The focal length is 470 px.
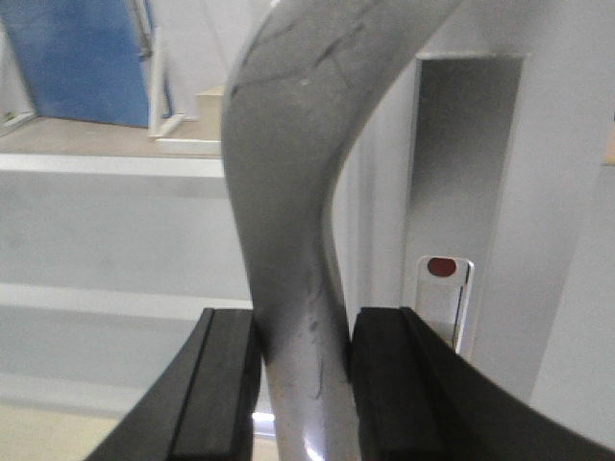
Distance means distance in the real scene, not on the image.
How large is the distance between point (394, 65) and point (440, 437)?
0.174 ft

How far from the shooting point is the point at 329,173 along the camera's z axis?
0.078 metres

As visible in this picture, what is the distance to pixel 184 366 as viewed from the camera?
3.41 inches

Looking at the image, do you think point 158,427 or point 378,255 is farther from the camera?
point 378,255

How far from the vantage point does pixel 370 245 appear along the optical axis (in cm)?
22.0

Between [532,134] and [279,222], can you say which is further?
[532,134]

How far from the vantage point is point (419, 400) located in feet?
0.244

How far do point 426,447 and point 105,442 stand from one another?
4.7 centimetres

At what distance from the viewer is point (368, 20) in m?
0.066

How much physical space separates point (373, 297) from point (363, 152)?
0.071 meters

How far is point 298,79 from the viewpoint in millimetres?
69

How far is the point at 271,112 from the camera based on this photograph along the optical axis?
0.073m

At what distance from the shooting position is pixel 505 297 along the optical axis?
0.654ft

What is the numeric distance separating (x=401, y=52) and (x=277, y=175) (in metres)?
0.027

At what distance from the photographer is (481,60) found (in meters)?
0.184

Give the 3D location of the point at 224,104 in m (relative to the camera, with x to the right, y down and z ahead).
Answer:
(-0.013, -0.018, 0.077)

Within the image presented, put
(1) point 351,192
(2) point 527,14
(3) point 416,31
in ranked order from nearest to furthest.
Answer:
(3) point 416,31 → (2) point 527,14 → (1) point 351,192

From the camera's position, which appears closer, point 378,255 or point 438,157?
point 438,157

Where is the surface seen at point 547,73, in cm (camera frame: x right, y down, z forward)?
(9.3, -5.4, 18.3)

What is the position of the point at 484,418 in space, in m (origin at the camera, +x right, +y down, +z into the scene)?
(0.026, 0.029, 0.068)

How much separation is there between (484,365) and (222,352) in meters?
0.174

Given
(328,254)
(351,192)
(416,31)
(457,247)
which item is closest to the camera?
(416,31)

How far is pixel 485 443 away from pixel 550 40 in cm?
16.4
